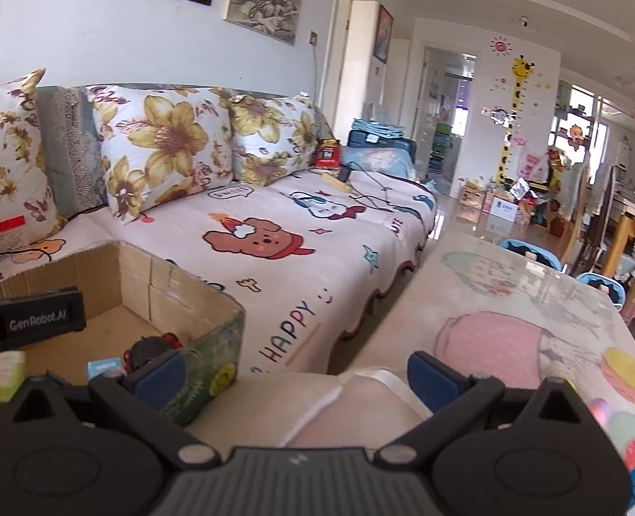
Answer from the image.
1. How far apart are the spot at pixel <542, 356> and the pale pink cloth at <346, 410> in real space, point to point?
about 33.2 centimetres
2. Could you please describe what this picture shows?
A gripper with dark jaws is in a bright living room, facing a sofa with floral cushions and a cartoon-patterned cover, with an open cardboard box on the left and a table with a printed cover on the right.
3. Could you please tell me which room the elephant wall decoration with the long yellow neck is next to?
The tall yellow decoration on the wall is actually a giraffe, not an elephant, and it is beside an open doorway.
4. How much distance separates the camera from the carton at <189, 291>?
about 32.0 centimetres
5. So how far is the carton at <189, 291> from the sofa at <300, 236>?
about 58.7 centimetres
